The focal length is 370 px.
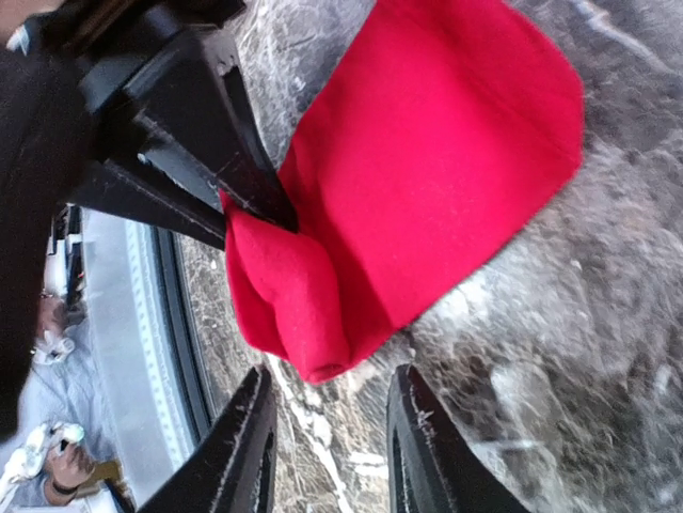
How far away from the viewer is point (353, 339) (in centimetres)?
11.3

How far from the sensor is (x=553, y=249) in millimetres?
75

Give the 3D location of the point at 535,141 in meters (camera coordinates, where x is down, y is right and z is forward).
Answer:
(-0.028, 0.049, 0.076)

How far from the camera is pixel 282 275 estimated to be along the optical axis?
0.351 feet

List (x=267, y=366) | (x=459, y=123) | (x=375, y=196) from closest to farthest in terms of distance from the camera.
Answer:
(x=459, y=123) < (x=375, y=196) < (x=267, y=366)

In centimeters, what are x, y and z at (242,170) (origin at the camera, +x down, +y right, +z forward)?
(-2.4, -2.5, 9.9)

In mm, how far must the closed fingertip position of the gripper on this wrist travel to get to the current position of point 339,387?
49

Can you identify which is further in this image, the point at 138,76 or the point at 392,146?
the point at 392,146

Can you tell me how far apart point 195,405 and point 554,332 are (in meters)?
0.223

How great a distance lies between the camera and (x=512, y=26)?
0.243 feet

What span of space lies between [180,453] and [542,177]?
0.301 meters

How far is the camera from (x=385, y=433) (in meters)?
0.112

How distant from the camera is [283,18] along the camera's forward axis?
0.476 ft

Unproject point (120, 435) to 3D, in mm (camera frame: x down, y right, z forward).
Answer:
(276, -327, 458)

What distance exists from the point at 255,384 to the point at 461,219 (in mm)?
64

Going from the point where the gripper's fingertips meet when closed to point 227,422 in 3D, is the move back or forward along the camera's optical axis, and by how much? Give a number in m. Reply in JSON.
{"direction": "back", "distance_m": 0.023}

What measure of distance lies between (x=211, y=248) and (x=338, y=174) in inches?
4.11

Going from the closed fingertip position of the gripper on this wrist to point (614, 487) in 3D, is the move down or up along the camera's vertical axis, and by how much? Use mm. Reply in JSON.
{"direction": "down", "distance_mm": 27}

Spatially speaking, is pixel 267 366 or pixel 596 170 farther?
pixel 267 366

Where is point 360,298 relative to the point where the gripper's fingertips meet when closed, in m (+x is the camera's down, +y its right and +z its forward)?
(-0.017, 0.008, 0.032)

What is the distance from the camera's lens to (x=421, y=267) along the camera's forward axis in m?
0.099

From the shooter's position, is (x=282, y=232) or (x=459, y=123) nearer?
(x=459, y=123)

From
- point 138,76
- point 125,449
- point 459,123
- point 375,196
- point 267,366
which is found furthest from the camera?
point 125,449

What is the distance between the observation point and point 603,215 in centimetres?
6.6

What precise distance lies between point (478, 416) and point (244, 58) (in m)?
0.188

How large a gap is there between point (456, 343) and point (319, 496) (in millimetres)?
100

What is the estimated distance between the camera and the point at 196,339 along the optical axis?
21.3cm
